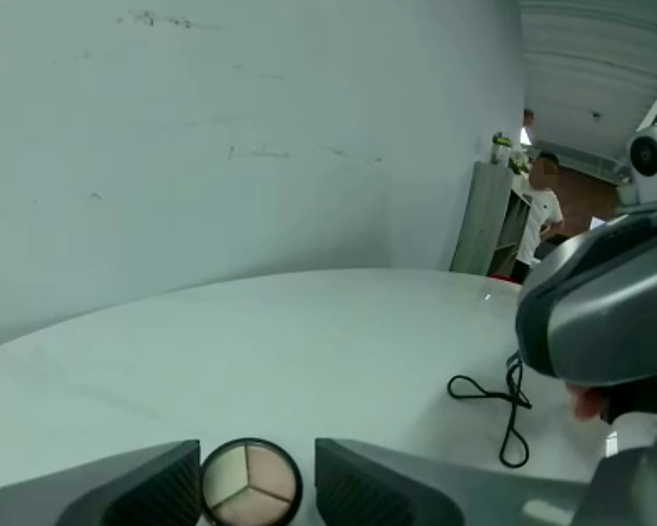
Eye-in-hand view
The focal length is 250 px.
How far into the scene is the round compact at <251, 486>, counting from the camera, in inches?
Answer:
It's roughly 3.1 inches from the lens.
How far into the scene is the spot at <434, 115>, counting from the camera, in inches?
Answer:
It's roughly 23.0 inches from the lens.
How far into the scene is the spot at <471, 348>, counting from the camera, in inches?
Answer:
It's roughly 10.1 inches from the lens.
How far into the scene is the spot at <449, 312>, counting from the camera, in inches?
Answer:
It's roughly 13.1 inches from the lens.
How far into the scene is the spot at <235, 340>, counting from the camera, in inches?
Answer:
It's roughly 8.0 inches from the lens.
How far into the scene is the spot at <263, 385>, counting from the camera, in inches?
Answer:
It's roughly 6.3 inches from the lens.
